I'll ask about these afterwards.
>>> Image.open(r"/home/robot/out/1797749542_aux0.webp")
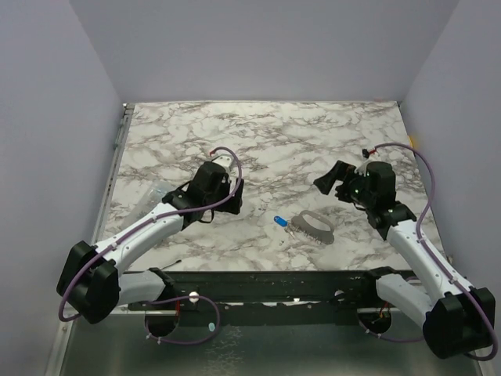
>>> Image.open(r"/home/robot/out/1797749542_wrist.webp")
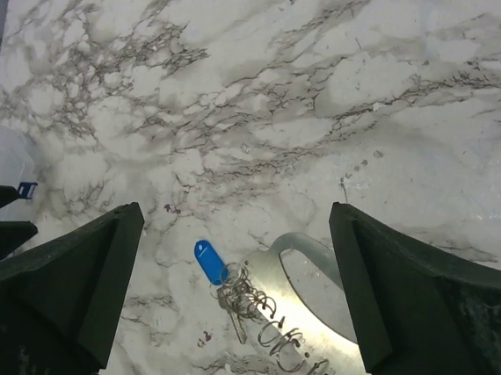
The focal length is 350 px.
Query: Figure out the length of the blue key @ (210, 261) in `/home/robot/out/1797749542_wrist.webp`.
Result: 4.9 centimetres
